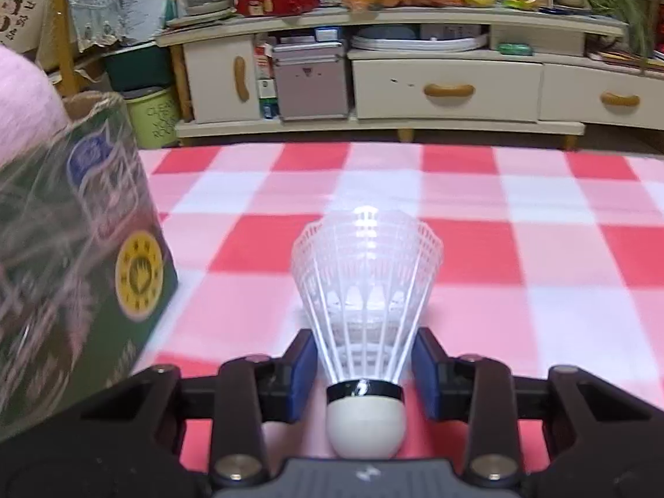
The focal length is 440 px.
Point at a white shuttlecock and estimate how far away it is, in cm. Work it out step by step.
Pixel: (364, 267)
Endpoints: (328, 436), (377, 209)
Span in pixels = √((377 − 328)² + (436 − 209)²) = 232 px
Real span ≈ 6.9 cm
Depth = focal length × real span / span in pixels = 440 × 6.9 / 232 = 13.1 cm
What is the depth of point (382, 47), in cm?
105.9
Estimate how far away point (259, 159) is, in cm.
29.5
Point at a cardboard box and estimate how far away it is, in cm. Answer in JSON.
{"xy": [41, 283], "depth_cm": 10.1}
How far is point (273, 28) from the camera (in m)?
1.03
